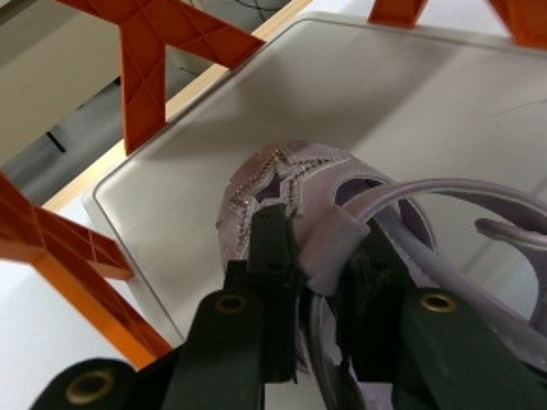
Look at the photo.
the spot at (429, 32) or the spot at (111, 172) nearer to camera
The spot at (429, 32).
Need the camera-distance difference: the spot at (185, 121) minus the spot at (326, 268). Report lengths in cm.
23.9cm.
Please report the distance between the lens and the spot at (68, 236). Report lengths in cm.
17.9cm.
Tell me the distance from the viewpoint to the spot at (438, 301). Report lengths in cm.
7.1cm.
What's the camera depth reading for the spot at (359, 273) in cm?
8.0cm.
